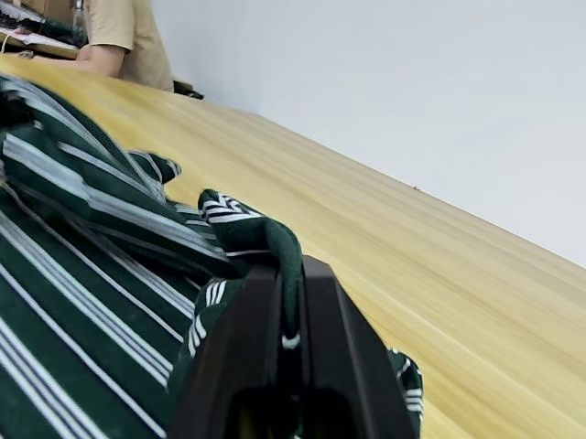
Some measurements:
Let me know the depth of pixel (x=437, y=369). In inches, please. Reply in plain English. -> Maybe 7.8 in.
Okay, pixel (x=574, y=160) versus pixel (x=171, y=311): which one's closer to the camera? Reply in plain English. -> It looks like pixel (x=171, y=311) is nearer.
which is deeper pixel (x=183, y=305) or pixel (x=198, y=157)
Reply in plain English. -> I'd go with pixel (x=198, y=157).
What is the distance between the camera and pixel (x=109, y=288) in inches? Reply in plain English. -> Somewhere near 6.0 in.
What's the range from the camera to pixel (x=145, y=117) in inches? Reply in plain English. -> 20.3 in.
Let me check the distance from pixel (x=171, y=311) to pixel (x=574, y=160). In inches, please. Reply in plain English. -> The distance is about 31.1 in.
